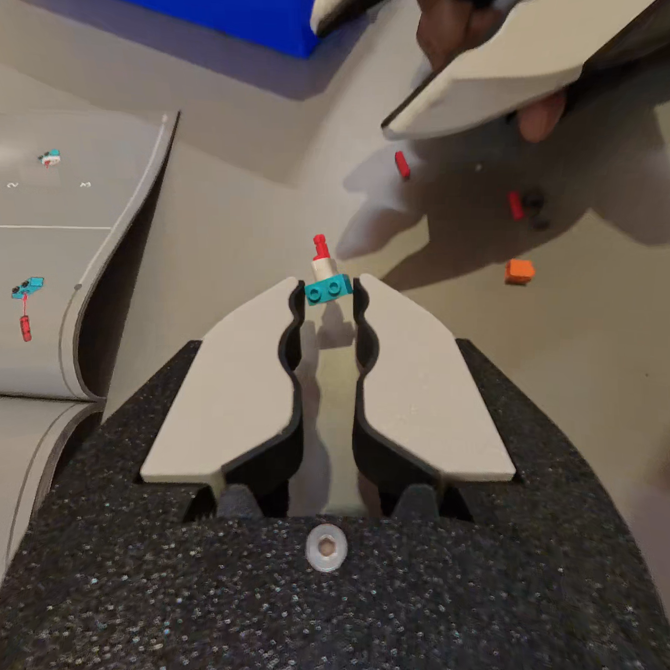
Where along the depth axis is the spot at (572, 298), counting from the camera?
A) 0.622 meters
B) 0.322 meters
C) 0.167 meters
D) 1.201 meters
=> C) 0.167 meters
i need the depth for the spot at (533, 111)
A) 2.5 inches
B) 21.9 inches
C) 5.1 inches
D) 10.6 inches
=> C) 5.1 inches
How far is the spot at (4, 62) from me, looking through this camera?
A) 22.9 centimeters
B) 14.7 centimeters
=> A) 22.9 centimeters
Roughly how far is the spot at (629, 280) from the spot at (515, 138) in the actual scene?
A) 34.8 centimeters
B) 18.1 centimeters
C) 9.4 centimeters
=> C) 9.4 centimeters
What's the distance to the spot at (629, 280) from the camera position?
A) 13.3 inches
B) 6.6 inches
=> B) 6.6 inches
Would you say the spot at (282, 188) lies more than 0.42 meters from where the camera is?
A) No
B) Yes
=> A) No
